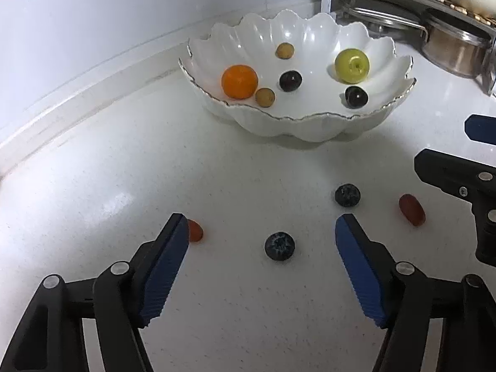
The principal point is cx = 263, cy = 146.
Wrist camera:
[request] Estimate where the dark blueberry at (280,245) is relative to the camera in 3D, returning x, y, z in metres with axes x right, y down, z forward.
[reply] [0.013, 0.069, 0.179]
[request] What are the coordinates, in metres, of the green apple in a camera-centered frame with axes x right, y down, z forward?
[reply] [0.116, -0.109, 0.305]
